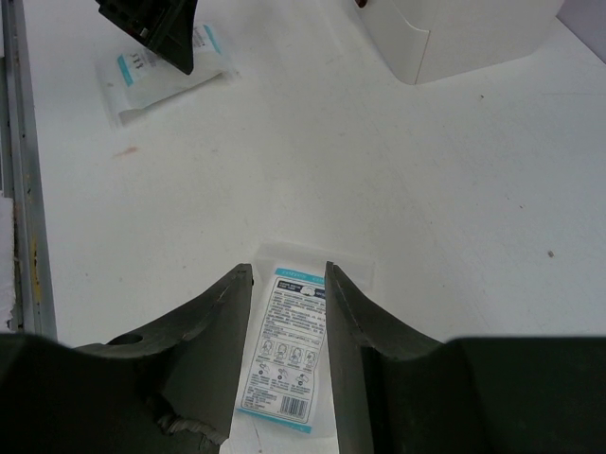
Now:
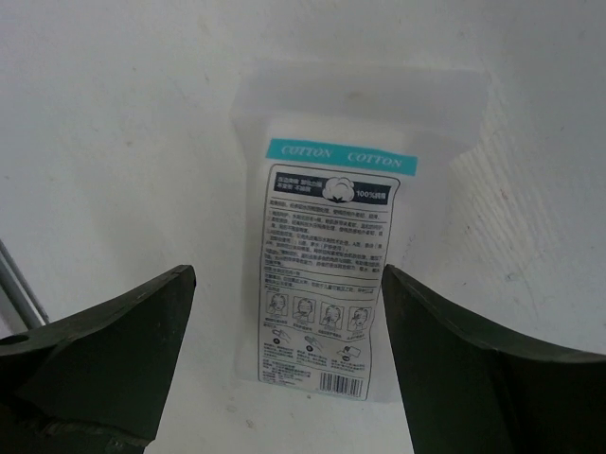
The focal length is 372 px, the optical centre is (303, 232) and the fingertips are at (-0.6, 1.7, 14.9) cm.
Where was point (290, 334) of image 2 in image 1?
[270, 367]
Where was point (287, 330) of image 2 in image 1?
[269, 364]
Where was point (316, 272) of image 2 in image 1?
[291, 328]
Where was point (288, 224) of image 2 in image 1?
[281, 303]
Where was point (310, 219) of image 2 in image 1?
[292, 302]
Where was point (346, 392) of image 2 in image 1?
[296, 413]
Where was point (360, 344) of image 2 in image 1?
[309, 375]
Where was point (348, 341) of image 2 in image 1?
[303, 371]
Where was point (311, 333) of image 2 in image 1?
[282, 366]
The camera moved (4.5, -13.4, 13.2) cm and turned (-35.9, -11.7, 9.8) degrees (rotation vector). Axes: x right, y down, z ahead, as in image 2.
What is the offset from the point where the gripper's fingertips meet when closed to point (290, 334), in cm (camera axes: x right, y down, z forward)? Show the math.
Same point in image 1: (270, 367)
Lens distortion: small
Corrected for the turn = (270, 367) rotated by (35.9, 11.7, -9.8) degrees = (351, 123)
Parallax in y = 123 − 334 = -211 px
Pixels from centre = 123 − 232 = -109 px
Depth = (focal length × move down − pixels from centre × move ahead) ÷ parallax = (372 × (-13.4) − (-109) × 13.2) ÷ (-211) = (-4984.8 − (-1438.8)) ÷ (-211) = -3546 ÷ (-211) = 16.8 cm
Right of the camera = (x − centre x) × depth ÷ focal length = (290 − 303) × 16.8 ÷ 372 = -0.6 cm
Down from the camera = (y − centre y) × depth ÷ focal length = (334 − 232) × 16.8 ÷ 372 = 4.6 cm
Offset = (right, down, depth) − fingertips = (-0.6, 4.6, 16.8) − (-0.6, 1.7, 14.9) = (0.0, 2.9, 1.9) cm
Would the fingertips close on that exact spot? no
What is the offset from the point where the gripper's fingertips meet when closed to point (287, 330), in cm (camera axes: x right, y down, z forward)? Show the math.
Same point in image 1: (269, 364)
Lens distortion: small
Corrected for the turn = (269, 364) rotated by (35.9, 11.7, -9.8) degrees = (350, 120)
Parallax in y = 120 − 330 = -210 px
Pixels from centre = 120 − 232 = -112 px
Depth = (focal length × move down − pixels from centre × move ahead) ÷ parallax = (372 × (-13.4) − (-112) × 13.2) ÷ (-210) = (-4984.8 − (-1478.4)) ÷ (-210) = -3506.4 ÷ (-210) = 16.7 cm
Right of the camera = (x − centre x) × depth ÷ focal length = (287 − 303) × 16.7 ÷ 372 = -0.7 cm
Down from the camera = (y − centre y) × depth ÷ focal length = (330 − 232) × 16.7 ÷ 372 = 4.4 cm
Offset = (right, down, depth) − fingertips = (-0.7, 4.4, 16.7) − (-0.6, 1.7, 14.9) = (-0.1, 2.7, 1.8) cm
Would the fingertips close on that exact spot? no
